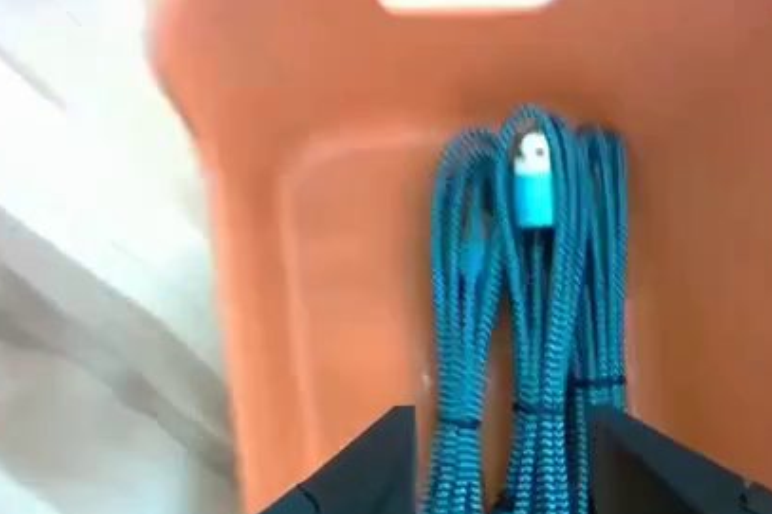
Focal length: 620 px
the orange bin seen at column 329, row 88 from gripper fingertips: 12.3 centimetres
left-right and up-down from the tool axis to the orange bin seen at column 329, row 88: left: 4.8 centimetres; up: 6.0 centimetres
